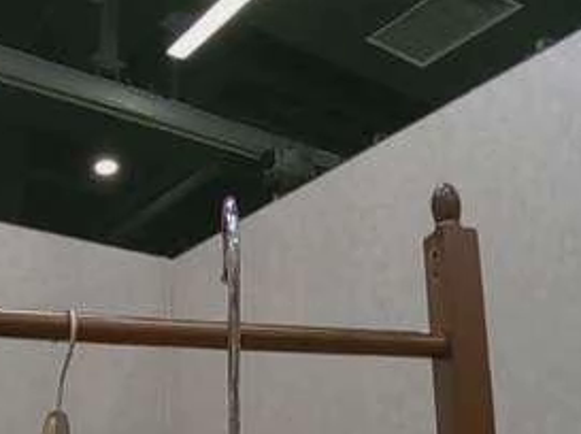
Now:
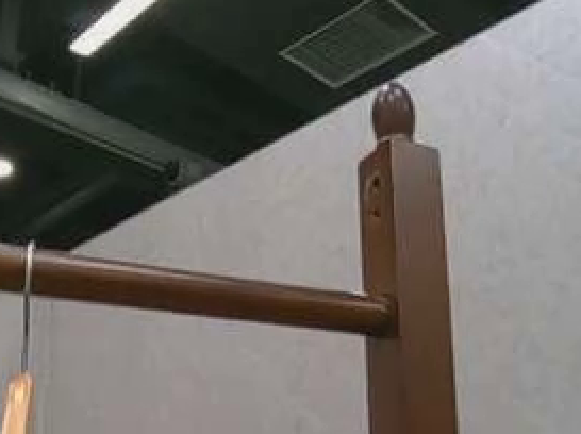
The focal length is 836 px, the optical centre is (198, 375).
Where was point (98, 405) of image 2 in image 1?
[220, 390]
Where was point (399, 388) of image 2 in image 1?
[454, 392]
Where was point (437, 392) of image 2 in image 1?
[479, 394]
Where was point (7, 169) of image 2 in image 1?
[112, 166]
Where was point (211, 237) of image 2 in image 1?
[313, 238]
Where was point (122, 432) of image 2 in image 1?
[242, 414]
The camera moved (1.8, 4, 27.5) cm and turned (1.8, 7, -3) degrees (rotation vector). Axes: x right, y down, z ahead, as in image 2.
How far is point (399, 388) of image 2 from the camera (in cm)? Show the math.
Match in image 1: (454, 392)
Lens distortion: small
Corrected for the turn = (454, 392) rotated by (-1.8, -7, 3) degrees = (344, 428)
Parallax in x = 344 - 399 = -55 px
Pixels from centre = 344 - 198 = 146 px
Depth = (focal length * move right - pixels from centre * move ahead) / parallax = (836 * 1.8 - 146 * 27.5) / (-55) = (1504.8 - 4015) / (-55) = -2510.2 / (-55) = 45.6 cm
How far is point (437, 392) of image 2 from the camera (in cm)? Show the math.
Match in image 1: (479, 394)
Lens distortion: small
Corrected for the turn = (479, 394) rotated by (-1.8, -7, 3) degrees = (368, 431)
Parallax in x = 368 - 437 = -69 px
Pixels from centre = 368 - 198 = 170 px
Depth = (focal length * move right - pixels from centre * move ahead) / parallax = (836 * 1.8 - 170 * 27.5) / (-69) = (1504.8 - 4675) / (-69) = -3170.2 / (-69) = 45.9 cm
